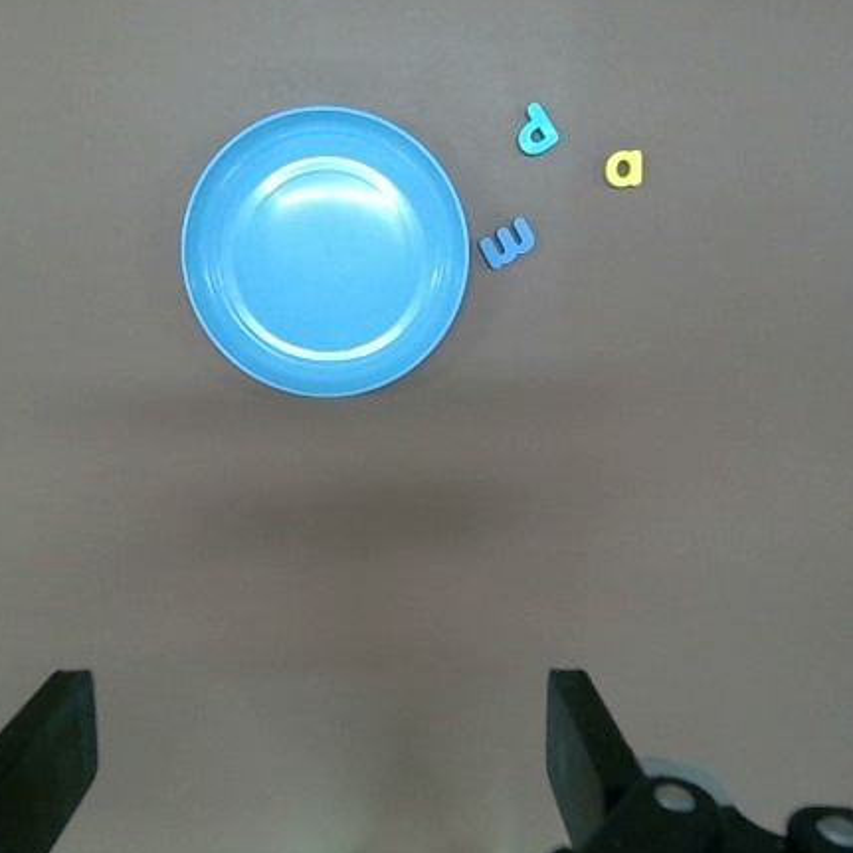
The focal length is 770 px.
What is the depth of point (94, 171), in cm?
53.9
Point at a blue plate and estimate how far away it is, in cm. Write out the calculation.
Location: (323, 234)
Endpoints: (325, 107), (325, 396)
Span in the image = 396 − 107 = 289 px
Real span ≈ 19.7 cm
Depth = focal length × real span / span in the image = 770 × 19.7 / 289 = 52.5 cm
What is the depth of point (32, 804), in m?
0.122
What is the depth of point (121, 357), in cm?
56.7
